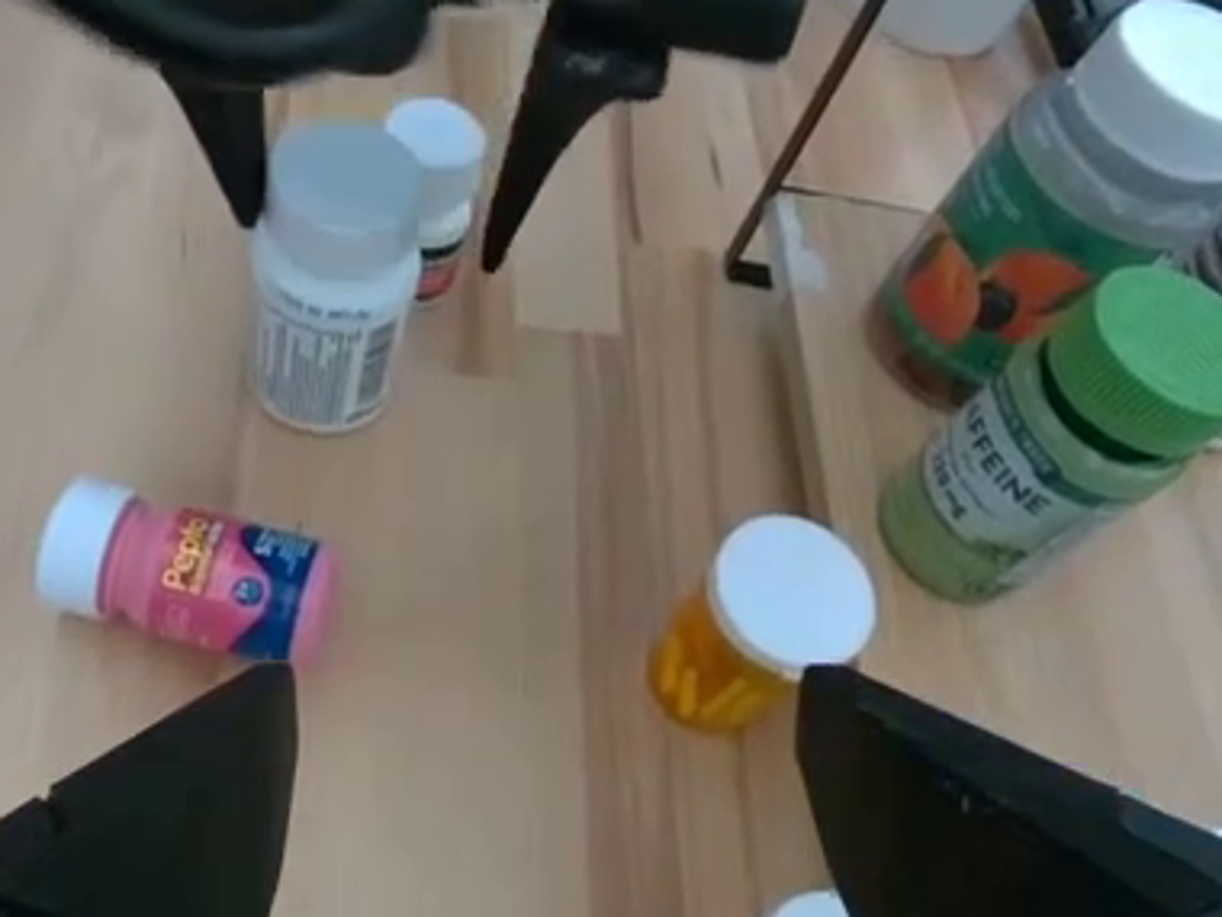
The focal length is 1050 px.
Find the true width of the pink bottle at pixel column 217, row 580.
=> around 1.4 inches
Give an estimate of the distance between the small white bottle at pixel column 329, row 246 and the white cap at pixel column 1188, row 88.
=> around 8.6 inches
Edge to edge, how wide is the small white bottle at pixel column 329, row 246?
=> around 1.8 inches
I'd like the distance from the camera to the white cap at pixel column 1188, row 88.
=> around 9.9 inches
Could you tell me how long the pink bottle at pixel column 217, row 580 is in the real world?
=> around 3.1 inches
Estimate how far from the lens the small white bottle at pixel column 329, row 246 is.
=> around 11.1 inches
